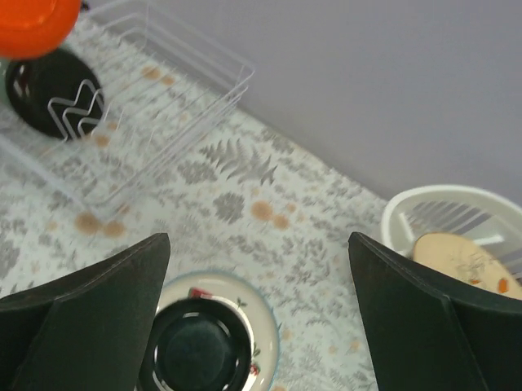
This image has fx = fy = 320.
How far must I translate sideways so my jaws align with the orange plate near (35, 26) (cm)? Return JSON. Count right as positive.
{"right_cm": -23.2}
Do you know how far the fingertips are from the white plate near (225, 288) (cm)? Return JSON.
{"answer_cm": 36.3}
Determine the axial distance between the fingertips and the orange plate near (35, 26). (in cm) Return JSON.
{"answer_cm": 26.4}
